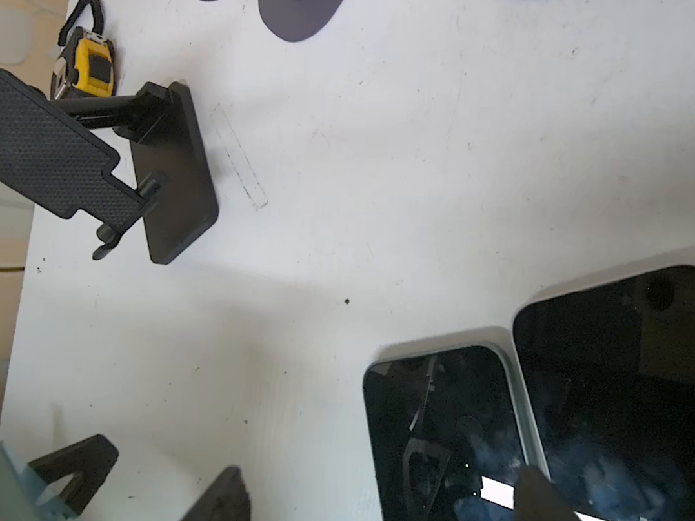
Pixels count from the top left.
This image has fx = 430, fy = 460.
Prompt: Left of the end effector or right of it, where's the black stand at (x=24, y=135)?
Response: Left, as far as I can tell.

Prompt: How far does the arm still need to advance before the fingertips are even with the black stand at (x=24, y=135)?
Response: 17.7 centimetres along the approach axis.

